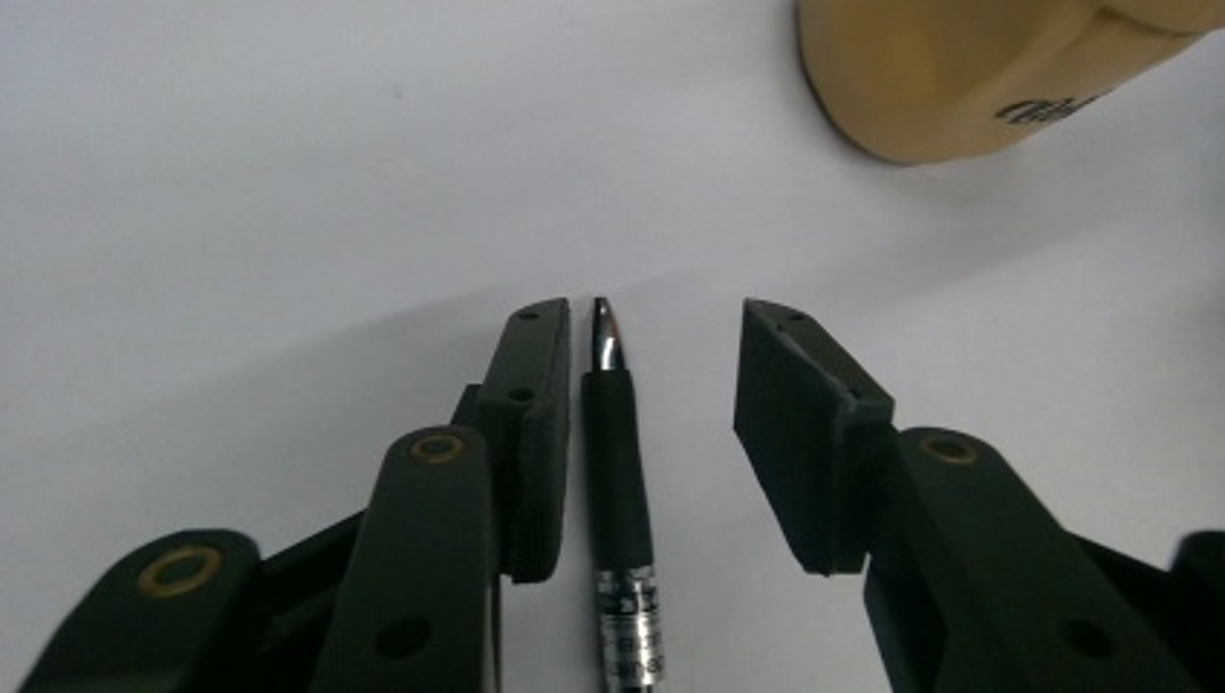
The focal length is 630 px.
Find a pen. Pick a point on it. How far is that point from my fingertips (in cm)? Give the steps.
Where the fingertips would meet: at (665, 388), depth ~ 11.4 cm
Pen: at (628, 599), depth ~ 11.8 cm
Forward = object depth - fingertip depth = 11.8 - 11.4 = 0.4 cm
Right of the fingertips ~ -0.7 cm
Down from the fingertips ~ 4.0 cm
Total distance = sqrt(forward**2 + right**2 + down**2) = sqrt(0.4**2 + (-0.7)**2 + 4.0**2) = 4.1 cm
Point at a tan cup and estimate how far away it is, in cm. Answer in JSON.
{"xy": [946, 76], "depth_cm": 13.8}
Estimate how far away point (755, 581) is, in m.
0.14
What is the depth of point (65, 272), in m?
0.11
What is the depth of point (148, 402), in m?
0.11
